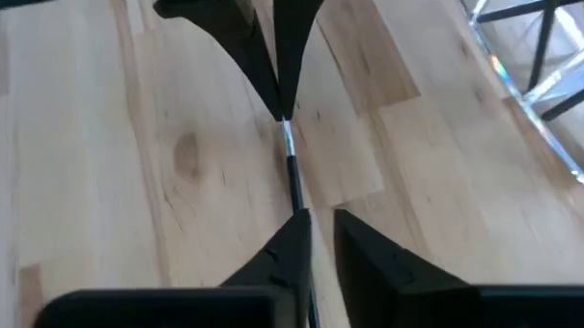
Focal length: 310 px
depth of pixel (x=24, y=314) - 0.176 m
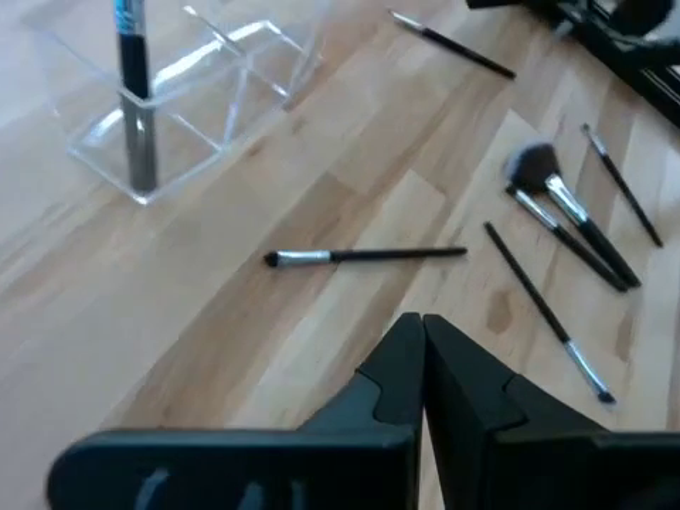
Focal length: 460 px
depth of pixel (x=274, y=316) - 0.250 m
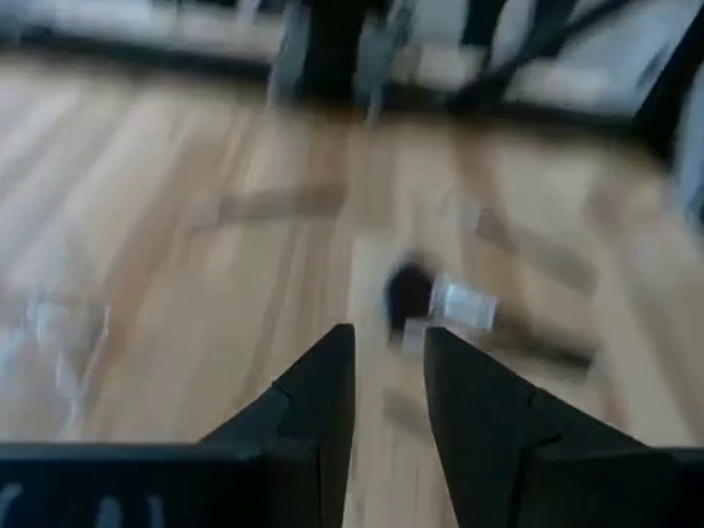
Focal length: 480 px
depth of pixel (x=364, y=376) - 0.291 m
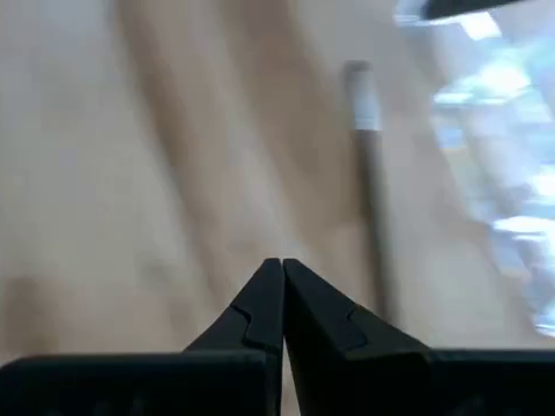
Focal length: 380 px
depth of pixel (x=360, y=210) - 0.175 m
